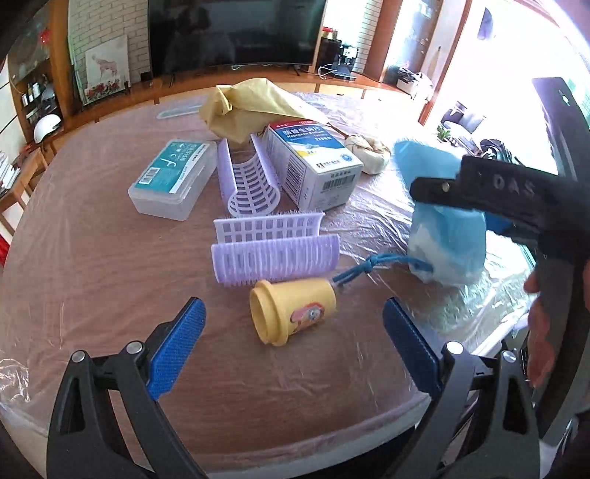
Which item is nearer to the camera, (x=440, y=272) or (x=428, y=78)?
(x=440, y=272)

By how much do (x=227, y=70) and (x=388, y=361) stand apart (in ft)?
6.35

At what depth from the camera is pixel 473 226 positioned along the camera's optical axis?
117 mm

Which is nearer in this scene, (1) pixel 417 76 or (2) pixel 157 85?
(2) pixel 157 85

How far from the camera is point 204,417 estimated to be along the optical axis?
89mm

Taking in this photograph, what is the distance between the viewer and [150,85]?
1.11 meters

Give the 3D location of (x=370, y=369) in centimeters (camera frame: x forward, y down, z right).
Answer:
(11.9, 8.0, 4.7)

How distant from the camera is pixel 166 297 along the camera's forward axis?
0.12 meters

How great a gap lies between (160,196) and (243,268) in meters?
0.09

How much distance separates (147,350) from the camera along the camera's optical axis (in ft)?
0.20

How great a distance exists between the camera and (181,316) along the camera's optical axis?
0.09 meters

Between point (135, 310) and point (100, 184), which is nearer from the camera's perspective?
point (135, 310)

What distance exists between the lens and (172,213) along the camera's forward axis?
0.15 metres

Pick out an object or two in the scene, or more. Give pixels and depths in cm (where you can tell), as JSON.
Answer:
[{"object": "tipped yellow cup", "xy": [292, 313], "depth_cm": 10.5}, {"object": "white medicine box", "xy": [313, 165], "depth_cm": 14.6}, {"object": "beige wad", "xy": [368, 154], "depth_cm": 21.2}, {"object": "crumpled yellow paper bag", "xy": [254, 106], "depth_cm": 16.4}, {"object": "clear plastic case", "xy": [172, 176]}, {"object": "plastic-covered round table", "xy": [92, 276]}]

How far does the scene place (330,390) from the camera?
10.9 centimetres

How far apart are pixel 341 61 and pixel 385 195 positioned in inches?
74.47

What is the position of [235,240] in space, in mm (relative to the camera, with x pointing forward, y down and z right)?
(121, 0, -33)

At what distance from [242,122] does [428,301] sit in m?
0.21
